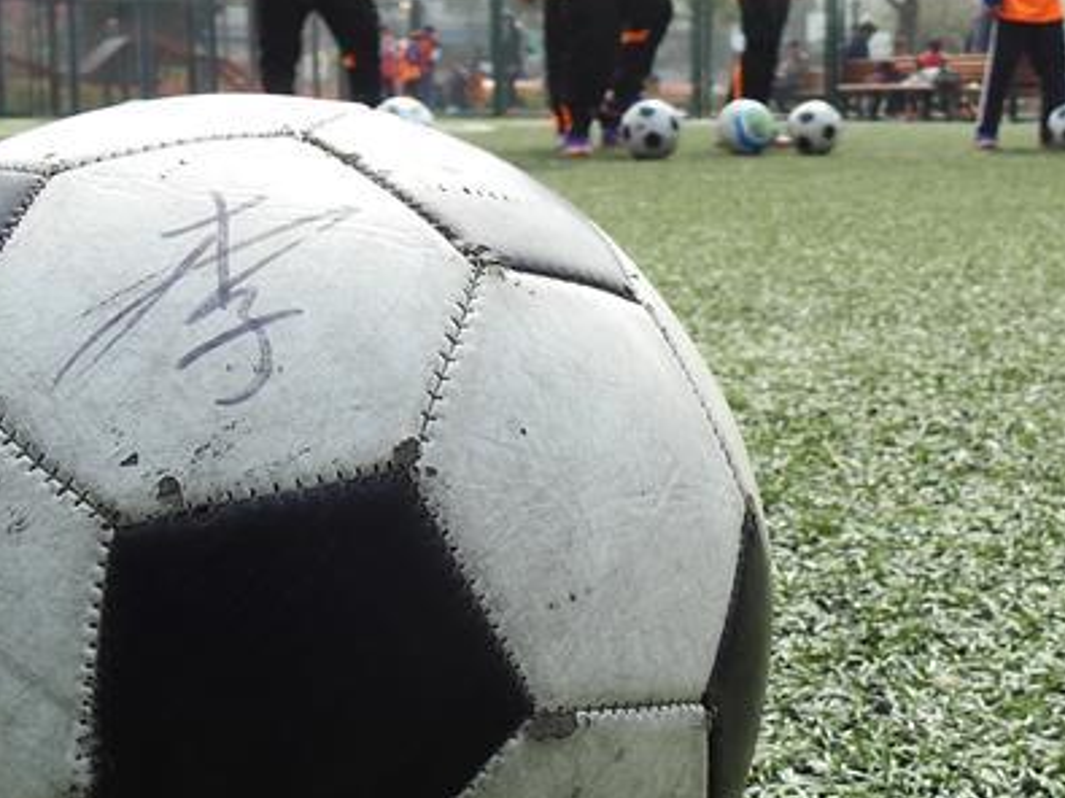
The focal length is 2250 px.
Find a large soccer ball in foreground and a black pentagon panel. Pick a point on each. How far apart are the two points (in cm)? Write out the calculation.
Large soccer ball in foreground: pixel (217, 640), depth ~ 39.9 cm
Black pentagon panel: pixel (297, 686), depth ~ 39.8 cm
Offset across the image ~ 1.7 cm
Depth offset = 39.9 - 39.8 = 0.1 cm
Distance = sqrt(offset across the image**2 + depth offset**2) = sqrt(1.7**2 + 0.1**2) = 1.7 cm
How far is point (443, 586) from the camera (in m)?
0.407
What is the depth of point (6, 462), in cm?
40.7
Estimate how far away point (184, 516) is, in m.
0.401
